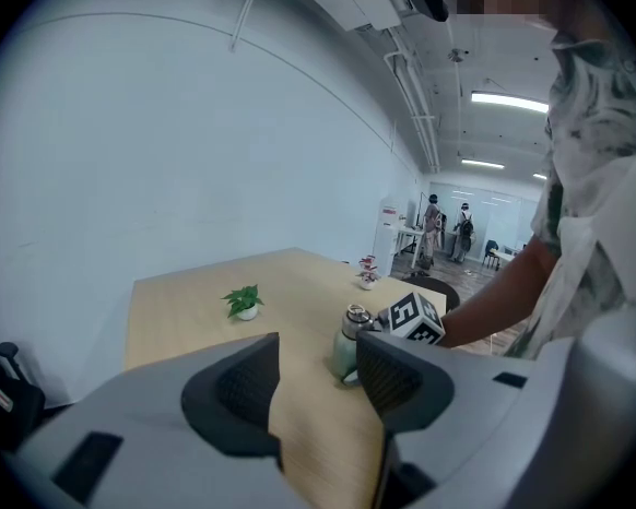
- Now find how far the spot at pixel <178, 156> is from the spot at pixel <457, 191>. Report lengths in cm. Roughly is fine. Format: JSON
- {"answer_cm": 624}
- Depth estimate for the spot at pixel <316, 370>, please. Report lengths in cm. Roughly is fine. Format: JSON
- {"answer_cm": 31}
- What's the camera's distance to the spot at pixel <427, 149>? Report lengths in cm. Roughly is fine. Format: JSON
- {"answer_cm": 310}
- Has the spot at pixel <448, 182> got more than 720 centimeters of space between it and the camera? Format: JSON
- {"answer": false}
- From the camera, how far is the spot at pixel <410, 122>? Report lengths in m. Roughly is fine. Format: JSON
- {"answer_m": 2.91}
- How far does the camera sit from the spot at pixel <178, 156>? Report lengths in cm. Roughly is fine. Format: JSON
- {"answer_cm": 58}
